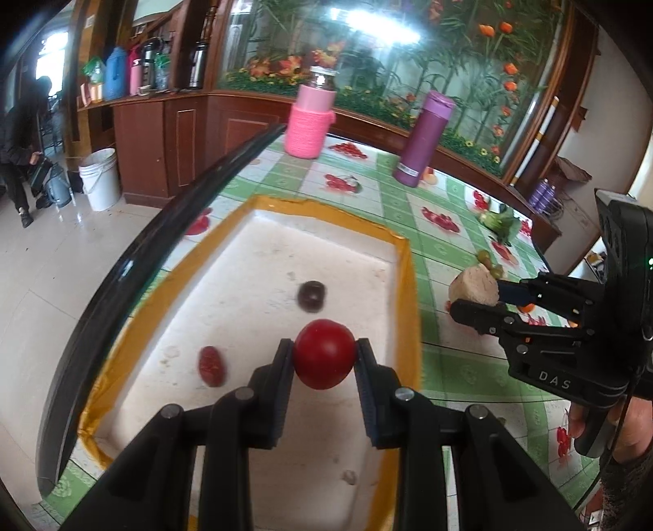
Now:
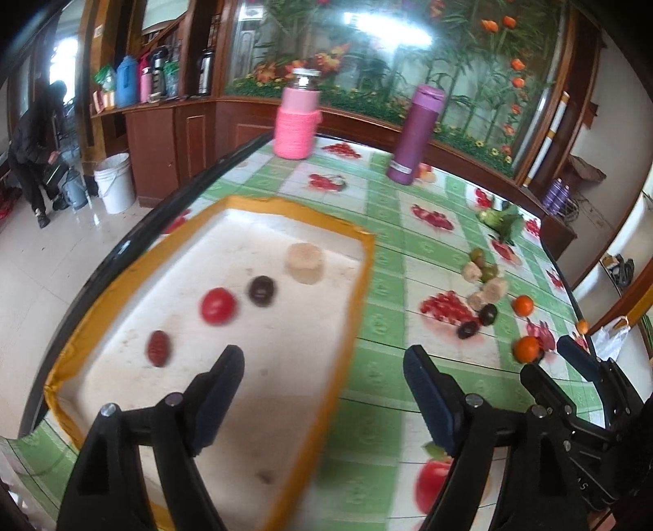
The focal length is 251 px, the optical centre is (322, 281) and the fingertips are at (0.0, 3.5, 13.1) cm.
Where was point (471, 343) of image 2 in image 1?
[488, 337]
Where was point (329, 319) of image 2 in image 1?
[375, 321]
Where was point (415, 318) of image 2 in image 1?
[443, 317]
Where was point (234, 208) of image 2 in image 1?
[263, 208]
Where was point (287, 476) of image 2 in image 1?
[376, 472]
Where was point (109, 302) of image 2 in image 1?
[146, 318]
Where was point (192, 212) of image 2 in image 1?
[213, 211]
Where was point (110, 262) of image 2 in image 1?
[131, 267]
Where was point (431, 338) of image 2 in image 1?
[457, 334]
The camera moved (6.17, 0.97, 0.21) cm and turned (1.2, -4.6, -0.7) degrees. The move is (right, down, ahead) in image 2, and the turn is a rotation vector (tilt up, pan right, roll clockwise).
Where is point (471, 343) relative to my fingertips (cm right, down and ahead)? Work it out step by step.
Same point in image 1: (488, 337)
Lens distortion: too large to triangulate
Estimated depth ≈ 24.0 cm
Right of the camera ≈ 16.6 cm
Down from the camera ≈ 6.9 cm
From the fingertips = (right, down, depth) − fingertips = (16.6, 6.9, 24.0) − (0.0, 3.5, 13.1) = (16.6, 3.4, 10.9) cm
Would the fingertips close on that exact spot? no
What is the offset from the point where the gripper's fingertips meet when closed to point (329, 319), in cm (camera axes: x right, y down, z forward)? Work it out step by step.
Same point in image 1: (375, 321)
Lens distortion: small
Corrected for the turn = (375, 321) rotated by (-1.2, 4.6, 0.7) degrees = (396, 328)
Disparity in x = 396 − 329 = 67 px
Pixels from centre = 396 − 322 = 74 px
Depth = (focal length × move right − pixels from centre × move ahead) ÷ disparity = (251 × 6.17 − 74 × 0.21) ÷ 67 = (1548.67 − 15.54) ÷ 67 = 1533.13 ÷ 67 = 22.9 cm
Right of the camera = (x − centre x) × depth ÷ focal length = (329 − 322) × 22.9 ÷ 251 = 0.6 cm
Down from the camera = (y − centre y) × depth ÷ focal length = (319 − 281) × 22.9 ÷ 251 = 3.5 cm
From the fingertips = (right, down, depth) − fingertips = (0.6, 3.5, 22.9) − (0.0, 3.5, 13.1) = (0.6, 0.0, 9.8) cm
Would the fingertips close on that exact spot? no
